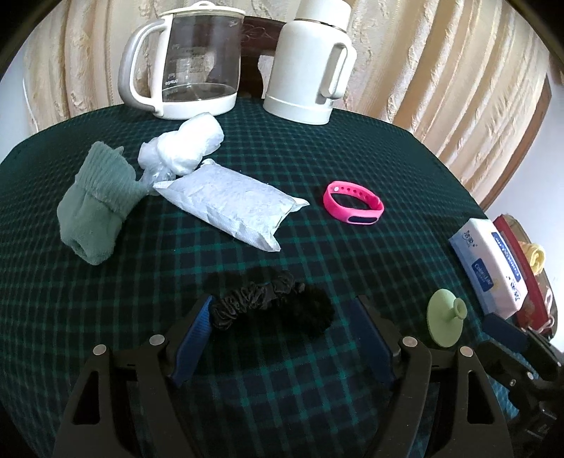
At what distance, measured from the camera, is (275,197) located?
0.15 metres

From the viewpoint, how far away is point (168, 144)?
0.489 ft

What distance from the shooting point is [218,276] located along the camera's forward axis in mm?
133

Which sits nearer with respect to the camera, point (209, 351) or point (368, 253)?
point (209, 351)

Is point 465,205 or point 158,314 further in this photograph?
point 465,205

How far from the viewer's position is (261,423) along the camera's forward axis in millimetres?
84

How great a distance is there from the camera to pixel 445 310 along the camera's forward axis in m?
0.14

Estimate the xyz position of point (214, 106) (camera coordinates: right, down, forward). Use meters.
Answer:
(-0.101, -0.195, 0.264)

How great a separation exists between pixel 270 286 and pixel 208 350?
0.171 feet

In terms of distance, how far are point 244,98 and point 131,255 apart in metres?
0.37

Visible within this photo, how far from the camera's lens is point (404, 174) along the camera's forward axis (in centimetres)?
29.3

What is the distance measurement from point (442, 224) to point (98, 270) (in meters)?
0.37

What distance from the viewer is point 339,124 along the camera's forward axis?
36.3 cm

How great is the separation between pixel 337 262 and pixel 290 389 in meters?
0.10

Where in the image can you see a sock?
[94,208]

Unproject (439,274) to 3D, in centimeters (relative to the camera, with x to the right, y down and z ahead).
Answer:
(15.9, 3.6, 17.7)

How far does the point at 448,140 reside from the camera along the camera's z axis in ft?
2.02
